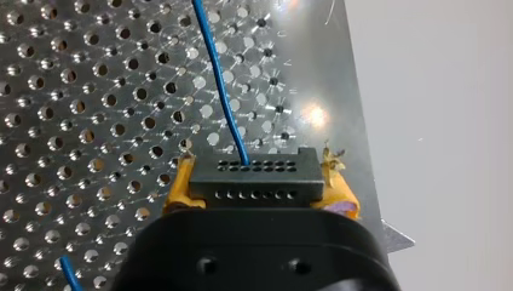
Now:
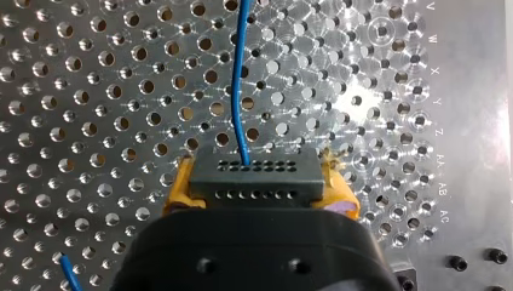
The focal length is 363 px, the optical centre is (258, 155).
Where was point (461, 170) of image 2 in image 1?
hidden
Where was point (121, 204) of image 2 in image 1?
[8, 263]
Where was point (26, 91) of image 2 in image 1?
out of view
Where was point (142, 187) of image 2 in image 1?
[27, 245]
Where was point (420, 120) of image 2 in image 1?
hidden
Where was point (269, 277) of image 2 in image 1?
on the gripper
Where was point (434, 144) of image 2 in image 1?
hidden
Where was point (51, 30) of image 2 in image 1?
out of view
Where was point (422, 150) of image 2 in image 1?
hidden
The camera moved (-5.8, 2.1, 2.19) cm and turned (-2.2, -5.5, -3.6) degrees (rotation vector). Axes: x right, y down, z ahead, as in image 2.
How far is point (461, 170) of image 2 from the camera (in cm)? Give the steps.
In image 1: hidden, so can't triangulate
Estimated depth ≈ 25.3 cm
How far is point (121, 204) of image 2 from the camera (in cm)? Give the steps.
In image 1: (8, 263)
Lens distortion: small
Corrected for the turn = (8, 263) rotated by (2.2, 5.5, 3.6) degrees = (53, 228)
Shift in x = 53 − 121 = -68 px
Pixels from centre = 53 − 258 = -205 px
Depth = (focal length × move right − pixels from centre × move ahead) ÷ shift = (363 × (-5.8) − (-205) × 2.19) ÷ (-68) = (-2105.4 − (-448.95)) ÷ (-68) = -1656.45 ÷ (-68) = 24.4 cm
